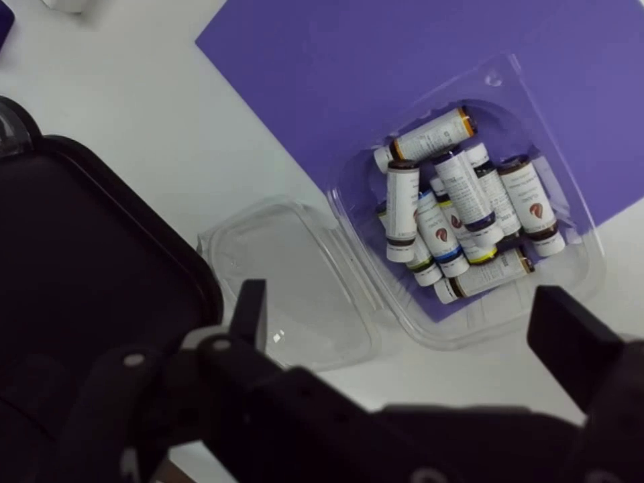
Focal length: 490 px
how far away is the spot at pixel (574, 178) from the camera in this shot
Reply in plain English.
It's 38.2 centimetres away.
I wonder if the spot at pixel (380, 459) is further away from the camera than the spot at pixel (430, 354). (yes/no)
No
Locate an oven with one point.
I can't see the oven here.
